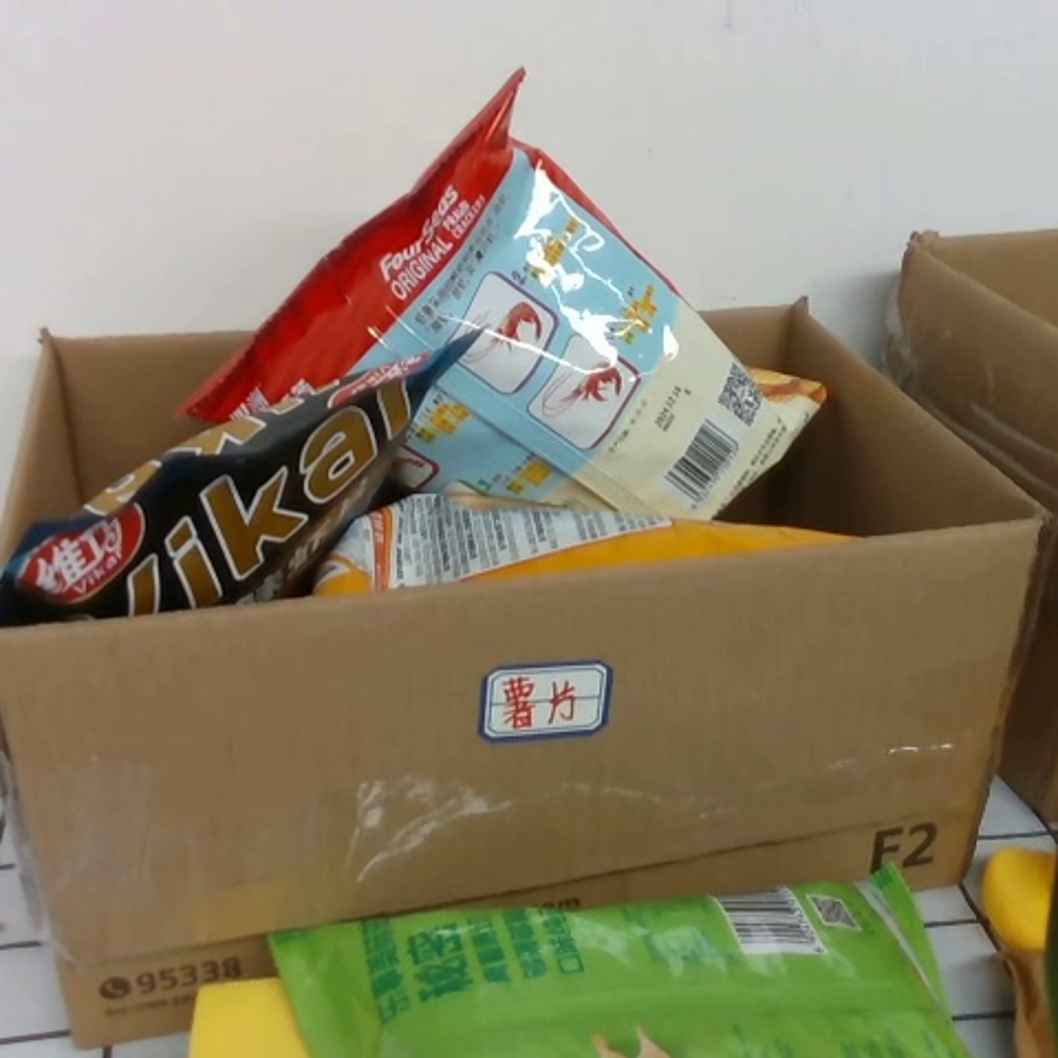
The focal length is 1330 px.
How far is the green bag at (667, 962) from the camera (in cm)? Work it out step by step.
Physical size ~ 19.8 cm
Edges: (276, 962), (935, 962)
Size in pixels = 935 - 276 = 659 px
Distance = focal length * physical size / size in pixels = 1330 * 19.8 / 659 = 40.0 cm
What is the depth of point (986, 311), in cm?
50.6
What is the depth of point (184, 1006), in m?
0.399
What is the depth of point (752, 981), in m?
0.370
